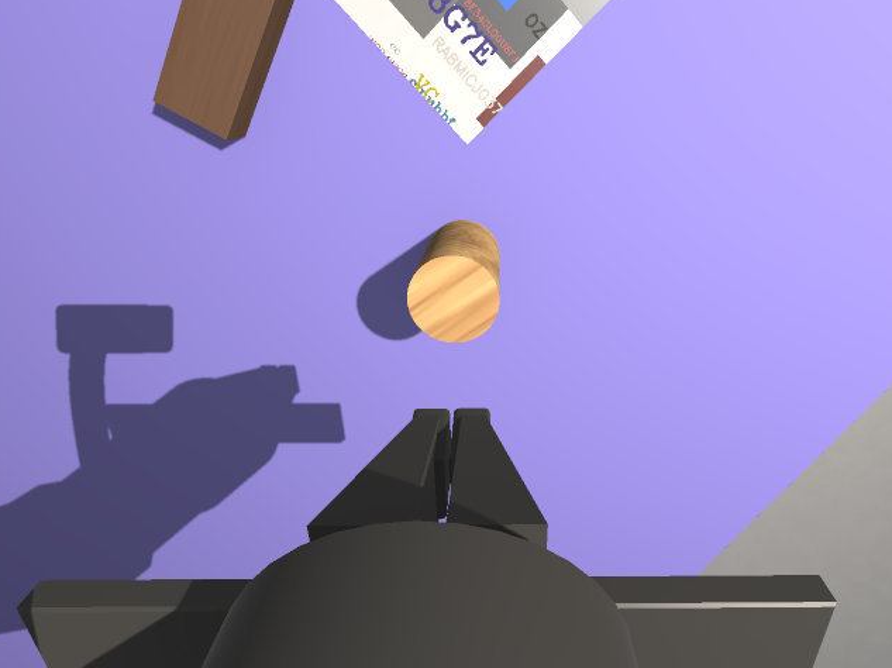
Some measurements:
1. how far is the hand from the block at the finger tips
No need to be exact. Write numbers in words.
Two hundred sixty-eight millimetres.
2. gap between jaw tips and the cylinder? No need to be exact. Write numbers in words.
One hundred forty-four millimetres.
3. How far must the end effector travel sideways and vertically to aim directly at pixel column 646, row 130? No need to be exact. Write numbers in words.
Right one hundred four millimetres and up fifty-six millimetres.
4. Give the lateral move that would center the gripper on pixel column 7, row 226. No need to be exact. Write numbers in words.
Left three hundred four millimetres.
